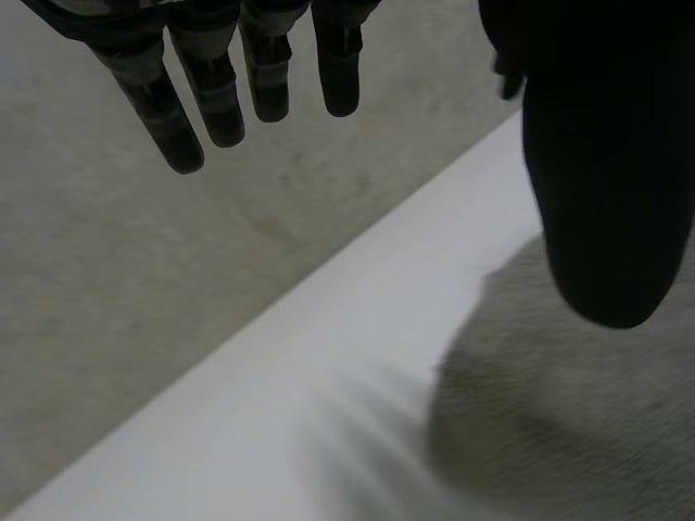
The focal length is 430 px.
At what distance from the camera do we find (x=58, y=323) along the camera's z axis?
565 millimetres

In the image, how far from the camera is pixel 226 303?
2.151 ft

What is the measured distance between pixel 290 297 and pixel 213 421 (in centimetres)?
25.5

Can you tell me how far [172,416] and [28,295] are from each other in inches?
9.85

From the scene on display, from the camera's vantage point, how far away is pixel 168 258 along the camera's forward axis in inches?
24.31

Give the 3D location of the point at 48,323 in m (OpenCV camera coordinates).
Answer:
(-0.399, 0.080, 0.561)

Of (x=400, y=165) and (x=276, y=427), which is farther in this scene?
(x=400, y=165)

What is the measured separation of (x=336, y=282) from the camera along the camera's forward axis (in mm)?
590

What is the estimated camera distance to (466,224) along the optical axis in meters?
0.499

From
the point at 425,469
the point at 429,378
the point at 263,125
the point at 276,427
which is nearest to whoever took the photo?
the point at 425,469

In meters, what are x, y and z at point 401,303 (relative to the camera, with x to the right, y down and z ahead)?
(0.052, 0.039, 0.420)

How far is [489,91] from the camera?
838mm

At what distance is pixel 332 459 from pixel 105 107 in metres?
0.550

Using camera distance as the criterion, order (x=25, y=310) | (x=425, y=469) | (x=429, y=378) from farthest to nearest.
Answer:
(x=25, y=310)
(x=429, y=378)
(x=425, y=469)

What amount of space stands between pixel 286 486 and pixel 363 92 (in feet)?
2.064

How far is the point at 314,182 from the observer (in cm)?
70.2

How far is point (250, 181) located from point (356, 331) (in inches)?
13.57

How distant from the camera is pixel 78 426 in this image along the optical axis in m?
0.583

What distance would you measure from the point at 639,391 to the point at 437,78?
708 mm

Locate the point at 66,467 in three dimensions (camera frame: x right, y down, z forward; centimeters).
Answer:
(-38.6, 27.9, 57.8)

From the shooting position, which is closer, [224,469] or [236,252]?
[224,469]

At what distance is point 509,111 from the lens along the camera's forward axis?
86.3cm

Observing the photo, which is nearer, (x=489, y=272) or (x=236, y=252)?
(x=489, y=272)
